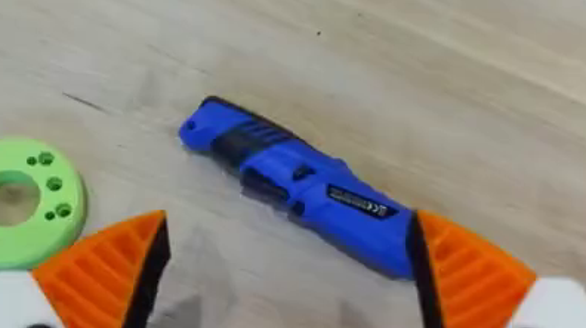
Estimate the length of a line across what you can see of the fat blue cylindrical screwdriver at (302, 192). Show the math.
Real size ≈ 5.1 cm
Opposite edges: (287, 216), (326, 154)
Apparent size = √((326 − 287)² + (216 − 154)²) = 73 px
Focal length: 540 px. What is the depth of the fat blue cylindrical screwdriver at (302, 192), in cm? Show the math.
Distance from the camera = focal length × real size ÷ apparent size = 540 × 5.1 ÷ 73 = 37.7 cm
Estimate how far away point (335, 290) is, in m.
0.389
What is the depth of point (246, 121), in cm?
38.0
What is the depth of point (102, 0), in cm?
43.5
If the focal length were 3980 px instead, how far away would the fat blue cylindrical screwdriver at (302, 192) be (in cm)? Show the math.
Distance from the camera = focal length × real size ÷ apparent size = 3980 × 5.1 ÷ 73 = 278.1 cm
